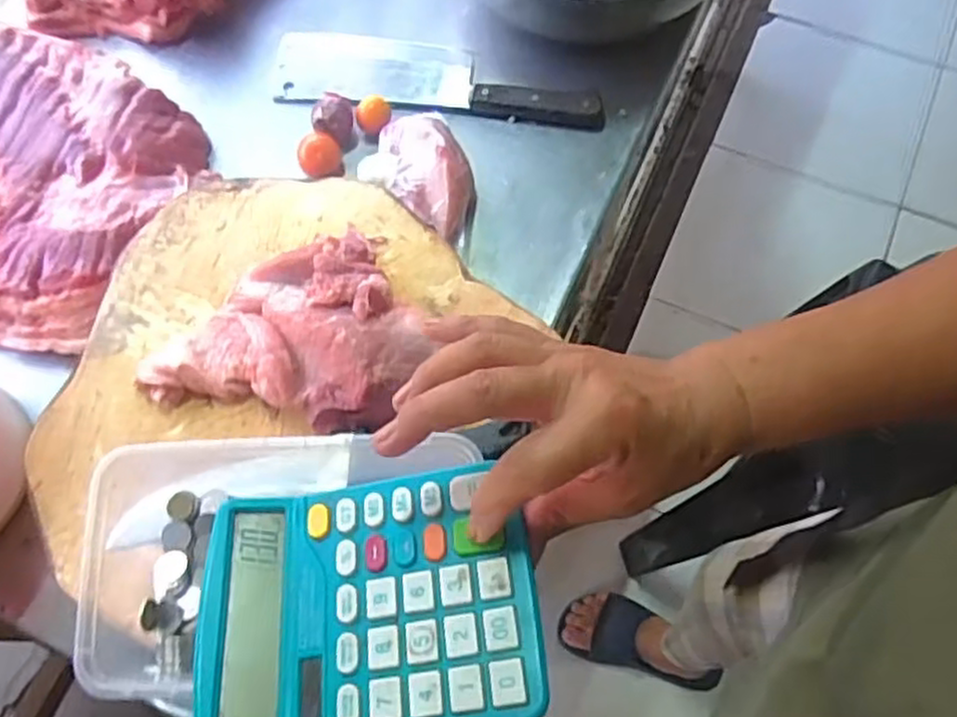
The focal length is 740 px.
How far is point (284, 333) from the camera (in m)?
0.546
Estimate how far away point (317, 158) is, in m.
0.753
